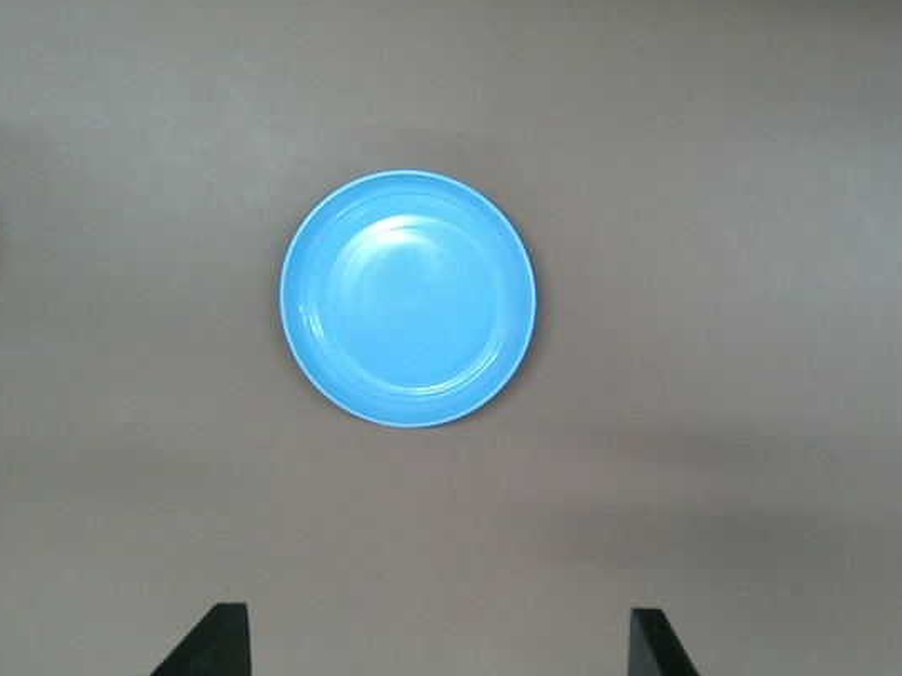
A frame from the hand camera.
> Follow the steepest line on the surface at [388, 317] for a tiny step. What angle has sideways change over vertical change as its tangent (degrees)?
89°
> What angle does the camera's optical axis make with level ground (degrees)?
83°
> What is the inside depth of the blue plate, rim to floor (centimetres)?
1.4 cm
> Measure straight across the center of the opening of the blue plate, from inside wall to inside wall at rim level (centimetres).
18.8 cm
